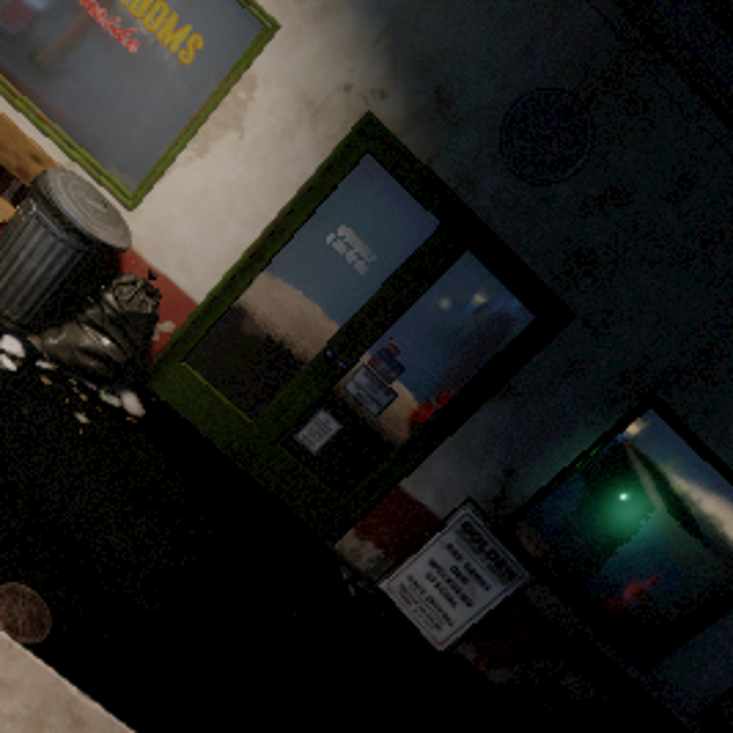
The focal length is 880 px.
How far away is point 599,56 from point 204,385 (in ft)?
11.4

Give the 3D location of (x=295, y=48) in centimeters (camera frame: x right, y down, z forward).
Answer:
(-46, -200, 573)

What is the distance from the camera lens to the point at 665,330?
605 cm

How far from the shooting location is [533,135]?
18.9 ft

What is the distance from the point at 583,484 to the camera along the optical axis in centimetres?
648

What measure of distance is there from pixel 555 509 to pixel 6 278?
4154 millimetres

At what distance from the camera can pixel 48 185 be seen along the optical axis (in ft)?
17.9

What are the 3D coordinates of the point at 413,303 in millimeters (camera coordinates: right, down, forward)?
(324, -429, 6219)

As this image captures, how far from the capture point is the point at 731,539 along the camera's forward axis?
21.4 feet

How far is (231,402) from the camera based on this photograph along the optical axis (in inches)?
258

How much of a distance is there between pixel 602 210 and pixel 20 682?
14.6ft

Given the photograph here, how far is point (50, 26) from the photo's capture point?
5.86 m

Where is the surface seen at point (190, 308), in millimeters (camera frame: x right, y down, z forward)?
(-1252, -396, 6273)

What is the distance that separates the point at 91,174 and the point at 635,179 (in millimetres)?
3604

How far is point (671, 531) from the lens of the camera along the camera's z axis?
653 centimetres

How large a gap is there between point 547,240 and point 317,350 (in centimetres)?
178

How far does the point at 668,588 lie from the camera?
667cm
